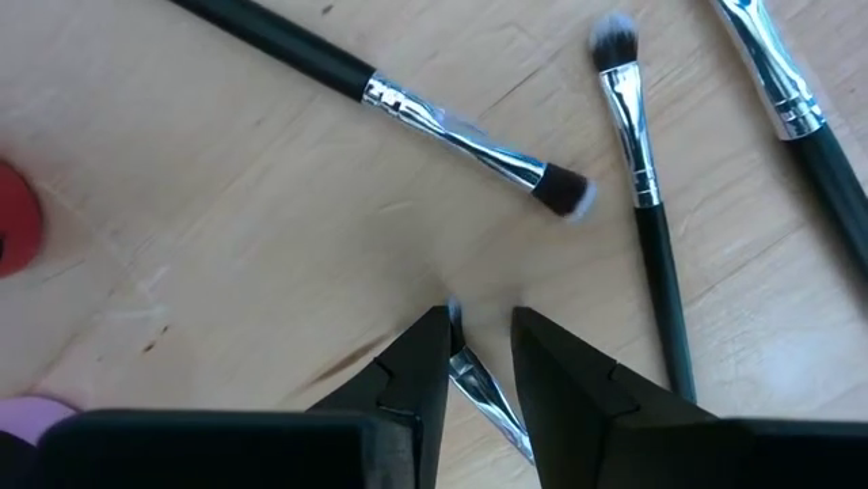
Suppose the lens faces south horizontally: is the thin paintbrush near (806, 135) more to the west or east of the image centre? west
If every pixel's y were replaced by height minus y, which side would the thin paintbrush land on, right or left? right
If the gripper needs to reach the silver ferrule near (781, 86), does it go left or right from the camera's viewpoint? right
Would a small leftward step of the gripper, as seen by the wrist camera, shrink its side-to-side gap to the silver ferrule? no
